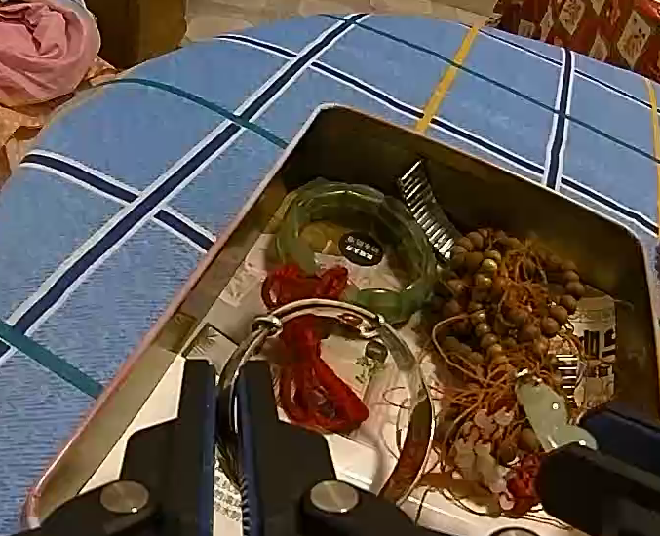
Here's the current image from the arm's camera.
depth of the spot at pixel (571, 436)
Answer:
134 millimeters
Depth estimate for the spot at pixel (122, 443), please.
Answer:
159 millimeters
So how far away from us is the spot at pixel (488, 466) in this picture?
Answer:
177 millimeters
